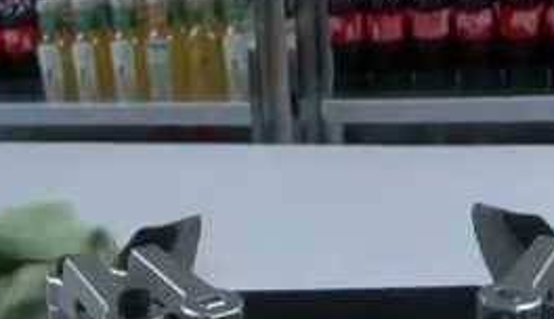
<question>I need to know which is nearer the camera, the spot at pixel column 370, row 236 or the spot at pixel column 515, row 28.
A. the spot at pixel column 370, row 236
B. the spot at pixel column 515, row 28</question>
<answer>A</answer>
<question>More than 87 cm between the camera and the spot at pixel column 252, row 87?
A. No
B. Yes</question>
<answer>B</answer>
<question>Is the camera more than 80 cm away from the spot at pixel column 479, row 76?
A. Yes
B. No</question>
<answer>A</answer>
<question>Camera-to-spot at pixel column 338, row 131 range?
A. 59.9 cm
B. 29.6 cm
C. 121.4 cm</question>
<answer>C</answer>
